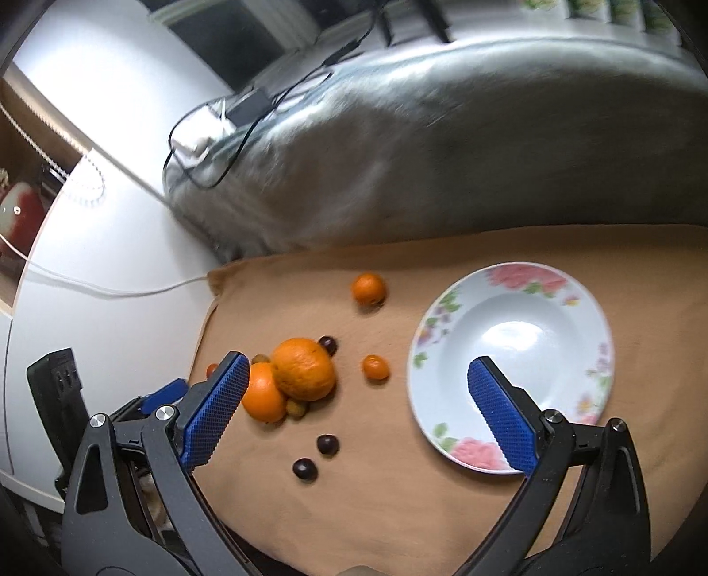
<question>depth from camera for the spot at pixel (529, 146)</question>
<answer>154 mm.</answer>
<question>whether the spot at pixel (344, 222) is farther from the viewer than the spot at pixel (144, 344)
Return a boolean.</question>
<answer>False</answer>
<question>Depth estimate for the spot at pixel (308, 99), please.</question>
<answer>203 mm.</answer>
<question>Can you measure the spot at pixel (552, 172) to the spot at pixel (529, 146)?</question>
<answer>34 mm.</answer>
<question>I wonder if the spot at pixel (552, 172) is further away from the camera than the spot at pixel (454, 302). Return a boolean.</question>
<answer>False</answer>
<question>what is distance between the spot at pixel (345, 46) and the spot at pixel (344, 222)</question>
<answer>250 mm.</answer>
